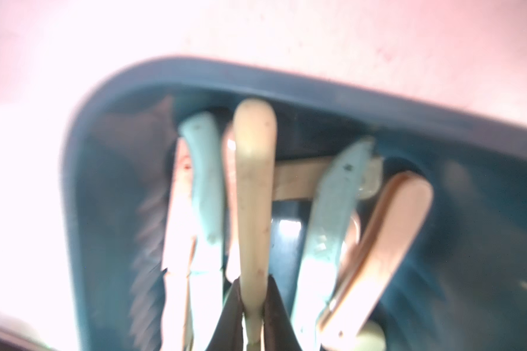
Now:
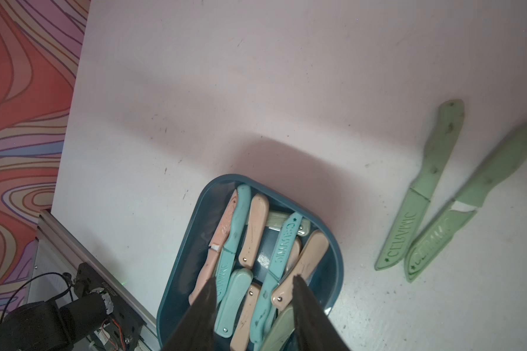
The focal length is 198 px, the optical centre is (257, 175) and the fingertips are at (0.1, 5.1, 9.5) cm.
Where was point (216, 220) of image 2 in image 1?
[160, 217]
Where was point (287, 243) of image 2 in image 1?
[336, 225]
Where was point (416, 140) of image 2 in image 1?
out of view
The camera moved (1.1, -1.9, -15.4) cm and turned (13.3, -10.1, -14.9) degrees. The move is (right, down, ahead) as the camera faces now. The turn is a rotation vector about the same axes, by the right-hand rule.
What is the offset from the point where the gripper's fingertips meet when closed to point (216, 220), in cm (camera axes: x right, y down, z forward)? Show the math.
Match in image 1: (160, 217)
Lens distortion: small
Corrected for the turn = (160, 217) rotated by (-13.3, 10.1, 14.9) degrees = (182, 240)
Disparity in x = 182 - 216 = -34 px
Pixels from centre = 182 - 257 = -75 px
Depth = (focal length * move right - pixels from centre * move ahead) / disparity = (198 * 1.1 - (-75) * (-15.4)) / (-34) = (217.8 - 1155) / (-34) = -937.2 / (-34) = 27.6 cm
Right of the camera: about -5.8 cm
Down from the camera: about 5.8 cm
Offset = (right, down, depth) - fingertips = (-5.8, 5.8, 27.6) - (0.1, 5.1, 9.5) = (-5.9, 0.7, 18.1) cm
Between the fingers? no
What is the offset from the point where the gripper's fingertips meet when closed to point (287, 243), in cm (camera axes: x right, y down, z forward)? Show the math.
Match in image 1: (336, 225)
Lens distortion: small
Corrected for the turn = (336, 225) rotated by (-13.3, 10.1, 14.9) degrees = (365, 314)
Disparity in x = 365 - 287 = 78 px
Pixels from centre = 365 - 257 = 108 px
Depth = (focal length * move right - pixels from centre * move ahead) / disparity = (198 * 1.1 - 108 * (-15.4)) / 78 = (217.8 - (-1663.2)) / 78 = 1881 / 78 = 24.1 cm
Right of the camera: about 3.6 cm
Down from the camera: about 7.7 cm
Offset = (right, down, depth) - fingertips = (3.6, 7.7, 24.1) - (0.1, 5.1, 9.5) = (3.5, 2.6, 14.6) cm
Between the fingers? no
